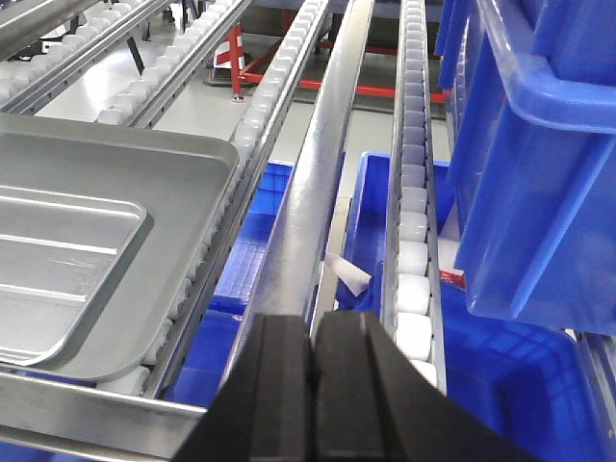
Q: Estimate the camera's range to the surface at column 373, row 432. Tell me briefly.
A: 73 mm from the camera.
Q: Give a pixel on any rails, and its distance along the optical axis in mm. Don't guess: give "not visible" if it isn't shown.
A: column 414, row 295, 337 mm
